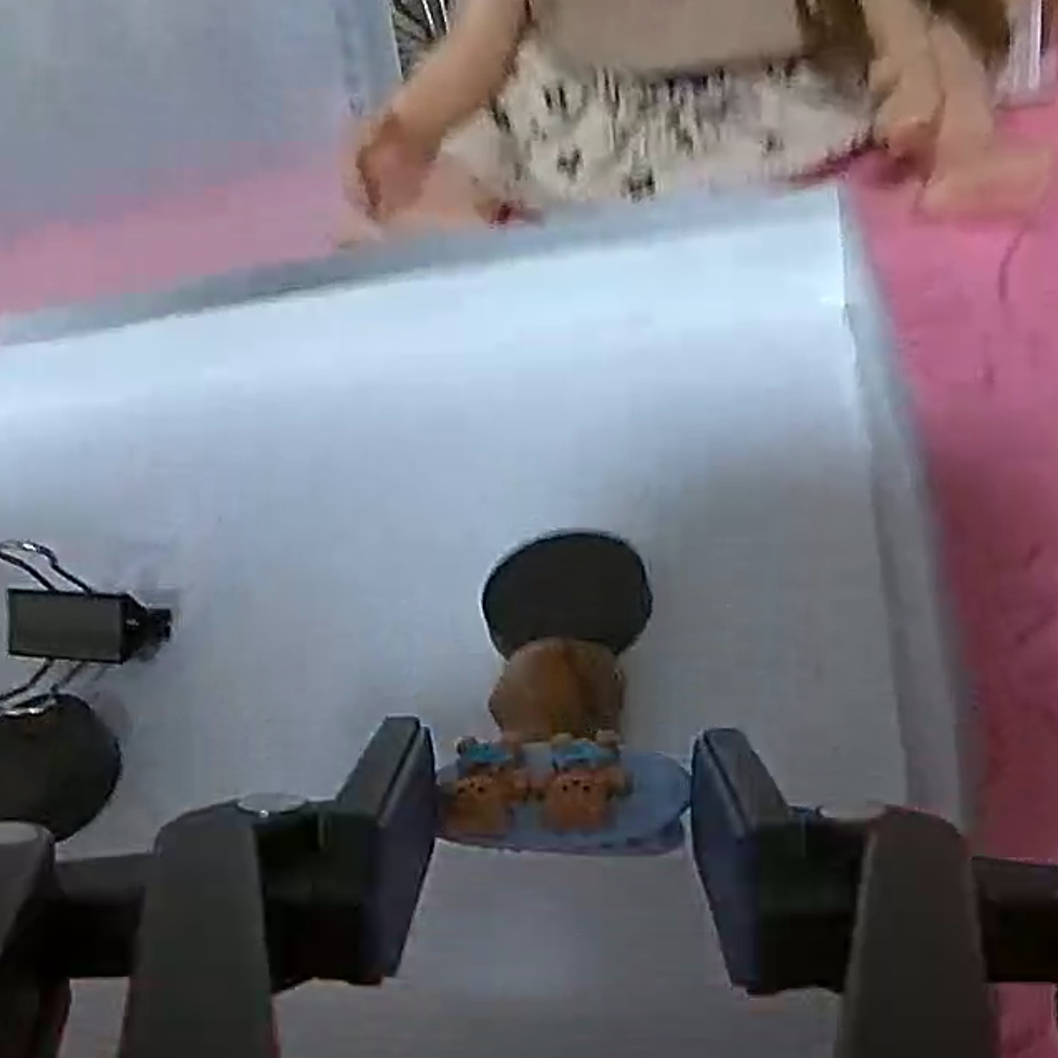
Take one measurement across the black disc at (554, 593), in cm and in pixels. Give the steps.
Actual size ~ 3.4 cm
Edge pixels: (482, 596), (648, 591)
Size in pixels = sqrt((648 - 482)**2 + (596 - 591)**2) = 166 px
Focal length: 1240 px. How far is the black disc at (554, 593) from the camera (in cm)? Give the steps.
Depth = focal length * actual size / size in pixels = 1240 * 3.4 / 166 = 25.4 cm
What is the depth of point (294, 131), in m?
0.395
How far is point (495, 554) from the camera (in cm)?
26.5
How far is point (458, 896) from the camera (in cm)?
20.1
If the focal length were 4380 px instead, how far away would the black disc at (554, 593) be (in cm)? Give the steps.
Depth = focal length * actual size / size in pixels = 4380 * 3.4 / 166 = 89.7 cm
